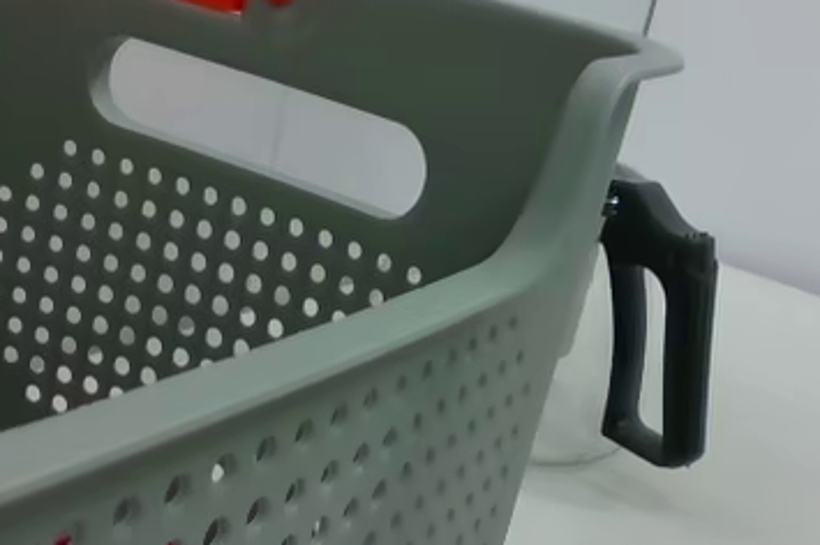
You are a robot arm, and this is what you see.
I want to know how far the black handle is from the camera. Measure in inches. Format: JSON Answer: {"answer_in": 20.5}
How far should the jaws open to grab the black handle (inches)? Format: JSON Answer: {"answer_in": 1.5}
Longest side of the black handle — how long (inches)? Format: JSON Answer: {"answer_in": 4.2}
